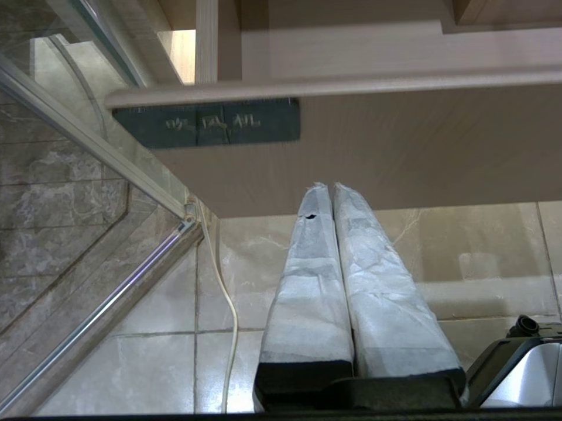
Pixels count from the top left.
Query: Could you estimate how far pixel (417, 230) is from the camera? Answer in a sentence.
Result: I'd estimate 23.8 inches.
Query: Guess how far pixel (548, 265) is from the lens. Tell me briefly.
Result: Estimated at 22.9 inches.
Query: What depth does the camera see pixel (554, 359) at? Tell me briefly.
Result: Close to 13.6 inches.
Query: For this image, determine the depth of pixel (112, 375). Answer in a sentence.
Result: That's 22.3 inches.
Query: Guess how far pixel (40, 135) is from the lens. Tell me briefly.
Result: 25.9 inches.
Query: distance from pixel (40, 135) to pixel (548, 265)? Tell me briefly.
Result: Approximately 33.6 inches.
